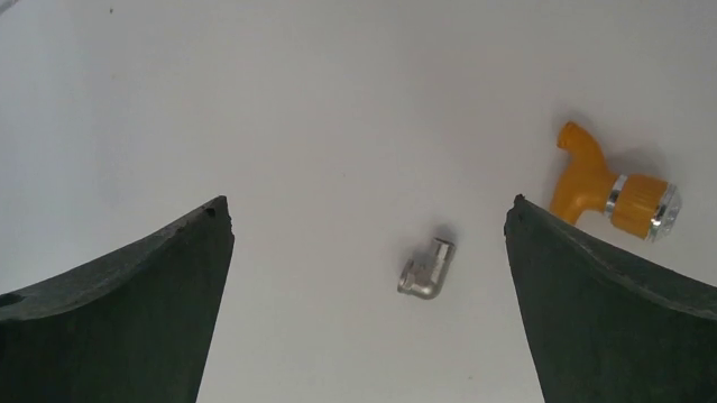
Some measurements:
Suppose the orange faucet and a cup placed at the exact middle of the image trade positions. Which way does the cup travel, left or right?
right
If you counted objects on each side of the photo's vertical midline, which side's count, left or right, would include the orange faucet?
right
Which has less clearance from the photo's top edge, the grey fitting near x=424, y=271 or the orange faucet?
the orange faucet
